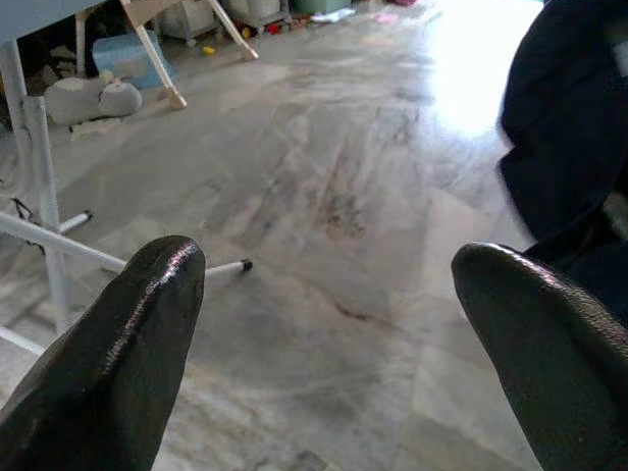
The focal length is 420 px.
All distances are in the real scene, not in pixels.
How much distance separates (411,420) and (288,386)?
0.24 meters

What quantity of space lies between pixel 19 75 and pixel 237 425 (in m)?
0.68

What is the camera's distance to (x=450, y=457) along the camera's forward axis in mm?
737

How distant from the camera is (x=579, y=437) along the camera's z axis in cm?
6.5

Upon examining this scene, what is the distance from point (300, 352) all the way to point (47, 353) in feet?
2.80

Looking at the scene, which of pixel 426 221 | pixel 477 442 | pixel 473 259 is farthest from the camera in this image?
pixel 426 221

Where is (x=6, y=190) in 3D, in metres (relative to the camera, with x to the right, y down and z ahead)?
(-0.516, -0.076, 0.699)

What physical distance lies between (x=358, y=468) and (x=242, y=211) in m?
0.73

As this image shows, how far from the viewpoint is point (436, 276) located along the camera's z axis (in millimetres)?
997

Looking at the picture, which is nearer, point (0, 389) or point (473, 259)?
point (473, 259)

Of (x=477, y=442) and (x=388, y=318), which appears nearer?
(x=477, y=442)

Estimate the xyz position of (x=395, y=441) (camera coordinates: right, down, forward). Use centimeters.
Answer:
(14.8, 37.7, 76.0)

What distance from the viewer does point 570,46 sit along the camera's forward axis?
12.11 inches

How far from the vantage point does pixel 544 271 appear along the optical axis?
0.08 meters

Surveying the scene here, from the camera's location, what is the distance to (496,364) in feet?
0.29

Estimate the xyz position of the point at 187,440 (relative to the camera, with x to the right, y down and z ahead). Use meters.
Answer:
(-0.238, 0.386, 0.781)

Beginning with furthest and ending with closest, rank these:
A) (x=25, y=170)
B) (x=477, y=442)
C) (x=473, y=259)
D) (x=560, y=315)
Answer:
(x=477, y=442), (x=25, y=170), (x=473, y=259), (x=560, y=315)

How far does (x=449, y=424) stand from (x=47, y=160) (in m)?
0.81

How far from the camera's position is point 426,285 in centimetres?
98.1

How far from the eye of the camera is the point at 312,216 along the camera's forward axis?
3.836ft

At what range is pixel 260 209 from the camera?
120.3 centimetres

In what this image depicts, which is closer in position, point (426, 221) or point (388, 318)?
point (388, 318)

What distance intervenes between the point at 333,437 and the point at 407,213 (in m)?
0.62
